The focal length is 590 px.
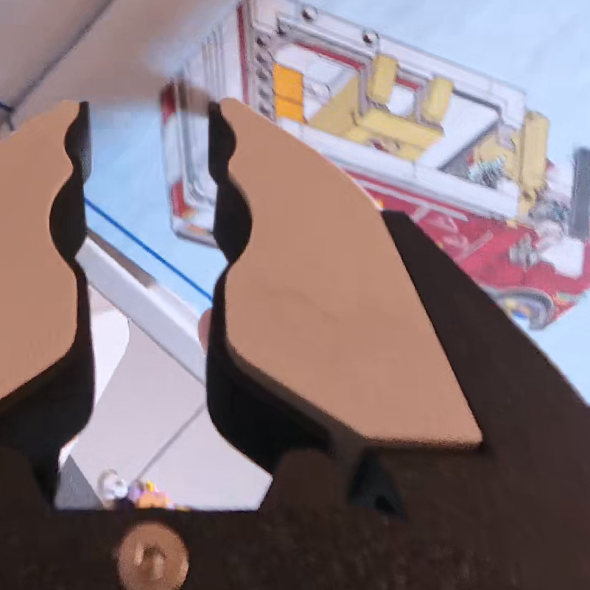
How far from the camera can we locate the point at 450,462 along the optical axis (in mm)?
73

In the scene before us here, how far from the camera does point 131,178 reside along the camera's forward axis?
0.140 meters

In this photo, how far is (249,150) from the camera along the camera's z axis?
106mm

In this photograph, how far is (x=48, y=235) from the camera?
0.083 meters

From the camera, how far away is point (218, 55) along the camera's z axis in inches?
5.10

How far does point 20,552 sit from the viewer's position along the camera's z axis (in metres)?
0.053

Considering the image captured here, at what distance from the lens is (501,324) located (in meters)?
0.087

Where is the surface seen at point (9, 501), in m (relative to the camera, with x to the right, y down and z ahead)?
(-0.028, 0.019, 0.058)

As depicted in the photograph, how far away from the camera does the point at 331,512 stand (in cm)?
6.2

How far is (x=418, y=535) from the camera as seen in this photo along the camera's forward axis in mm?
62

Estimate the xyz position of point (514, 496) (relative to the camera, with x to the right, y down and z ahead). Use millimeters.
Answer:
(19, 18, 71)
